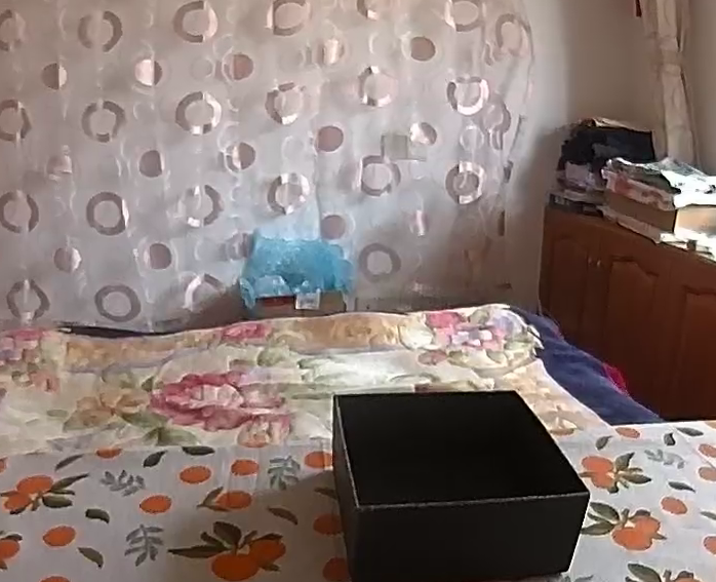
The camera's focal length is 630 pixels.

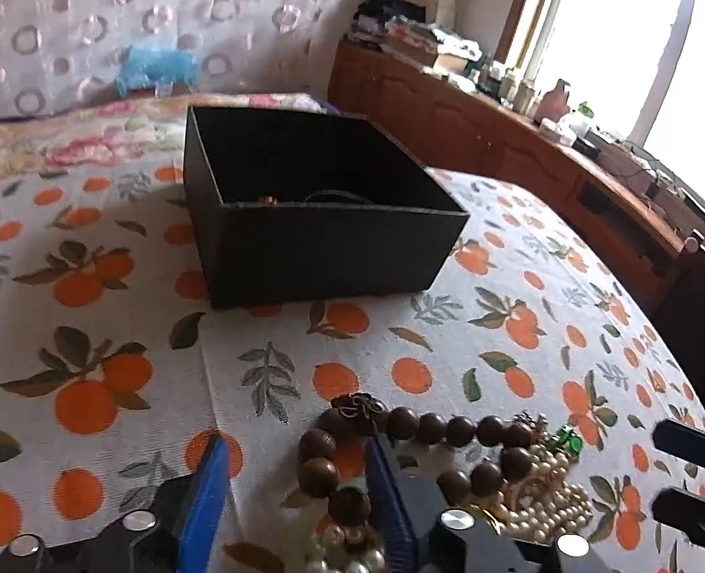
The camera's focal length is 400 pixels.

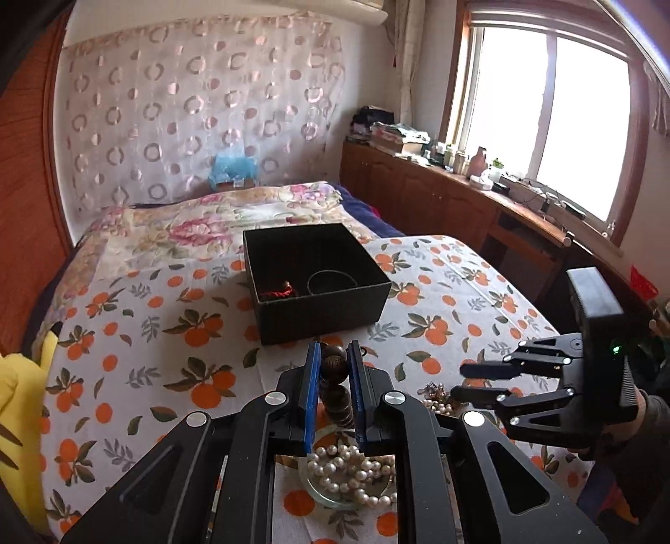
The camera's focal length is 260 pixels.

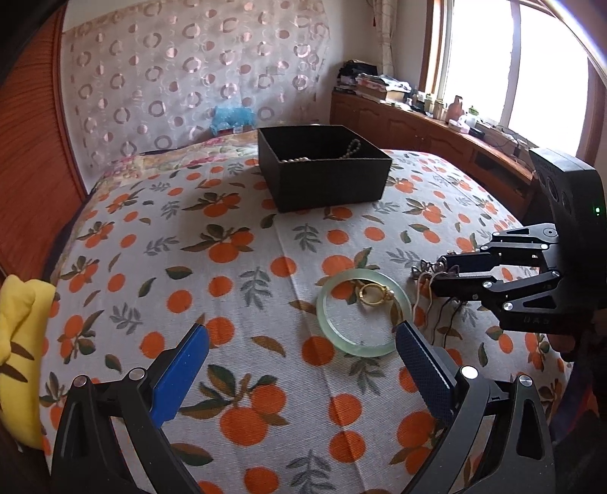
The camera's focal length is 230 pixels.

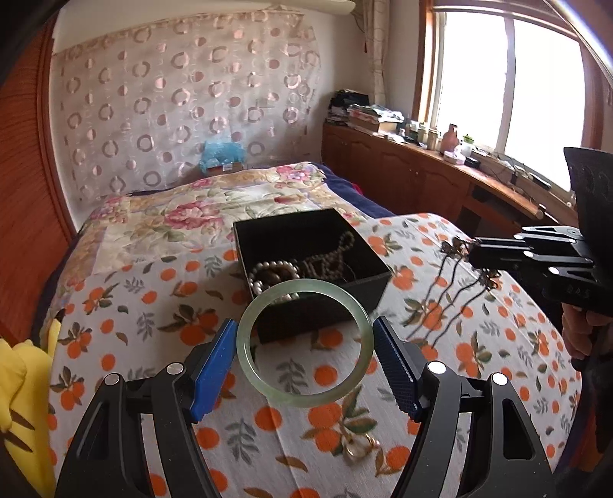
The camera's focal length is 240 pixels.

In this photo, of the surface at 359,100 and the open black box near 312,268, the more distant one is the surface at 359,100.
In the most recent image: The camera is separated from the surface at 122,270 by twenty-six centimetres.
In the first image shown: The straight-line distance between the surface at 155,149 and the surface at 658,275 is one hundred sixty-five centimetres.
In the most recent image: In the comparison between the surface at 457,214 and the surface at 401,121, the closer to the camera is the surface at 457,214.
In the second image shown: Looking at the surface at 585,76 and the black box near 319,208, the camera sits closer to the black box near 319,208.
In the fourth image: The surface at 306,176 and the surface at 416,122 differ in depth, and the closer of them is the surface at 306,176.
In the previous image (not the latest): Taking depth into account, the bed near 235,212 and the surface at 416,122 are one hundred fifty-five centimetres apart.
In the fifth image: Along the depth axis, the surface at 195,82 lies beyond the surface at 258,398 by one hundred twelve centimetres.
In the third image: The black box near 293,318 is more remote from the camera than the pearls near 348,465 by seven centimetres.
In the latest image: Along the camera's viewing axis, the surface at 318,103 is one hundred eighty-three centimetres out.
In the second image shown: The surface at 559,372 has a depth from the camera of twenty-three centimetres.
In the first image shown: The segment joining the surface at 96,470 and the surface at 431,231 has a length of one hundred ninety-seven centimetres.
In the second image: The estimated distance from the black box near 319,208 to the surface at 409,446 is ten centimetres.
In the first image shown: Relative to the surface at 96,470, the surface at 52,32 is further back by one hundred forty-two centimetres.
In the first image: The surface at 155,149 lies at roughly two hundred two centimetres from the camera.
